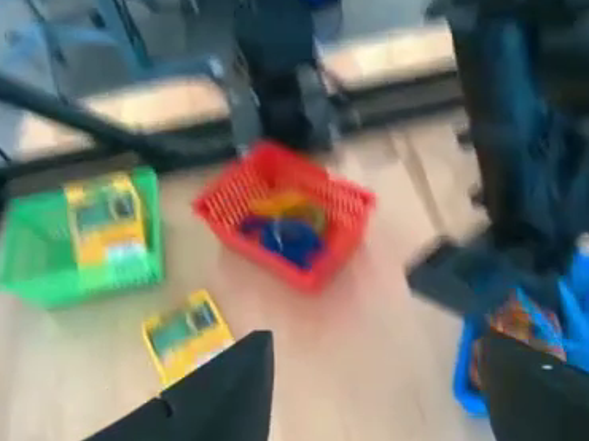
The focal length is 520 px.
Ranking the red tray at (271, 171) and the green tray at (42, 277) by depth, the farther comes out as the red tray.
